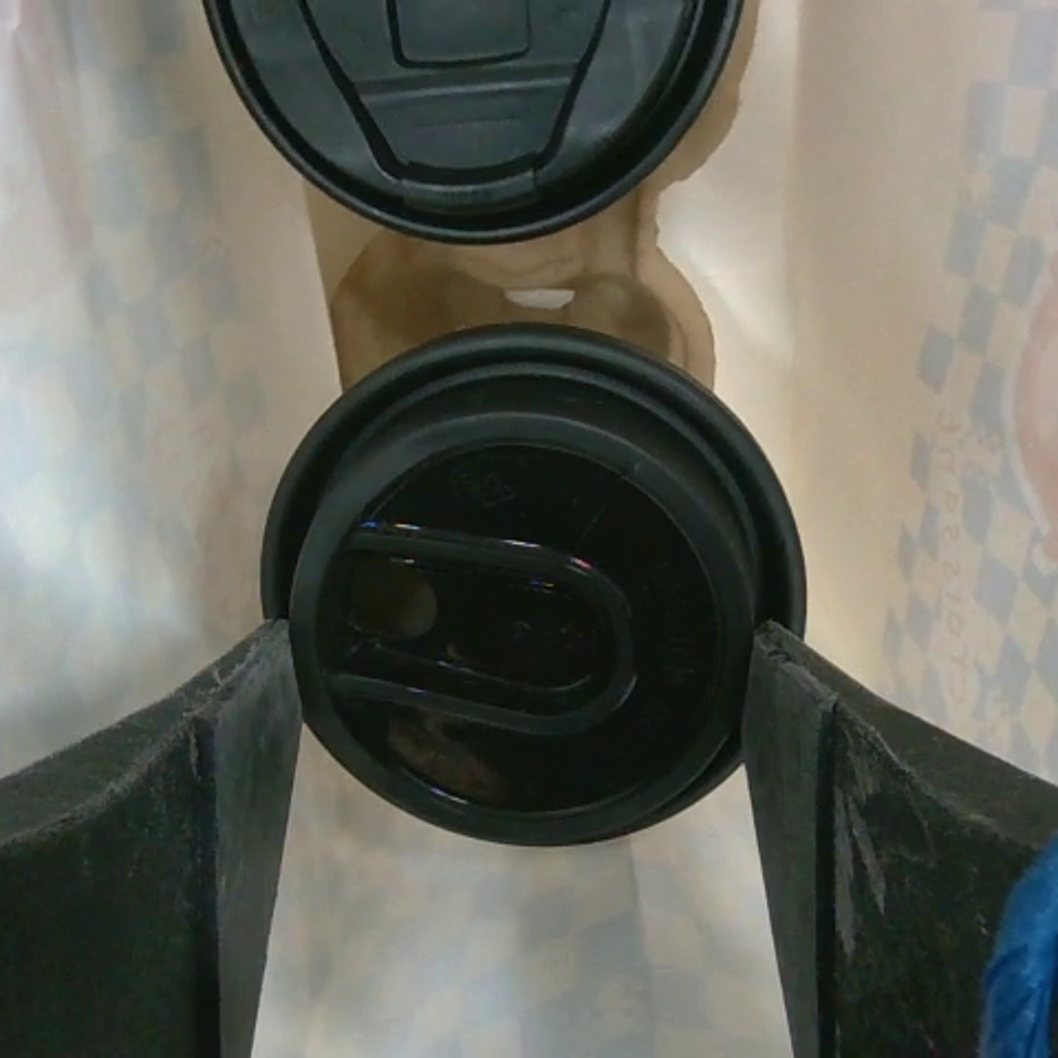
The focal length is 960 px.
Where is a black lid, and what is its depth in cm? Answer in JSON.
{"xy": [532, 552], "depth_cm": 14.0}
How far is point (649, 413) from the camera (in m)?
0.142
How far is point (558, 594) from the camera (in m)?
0.143
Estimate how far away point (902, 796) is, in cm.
8.2
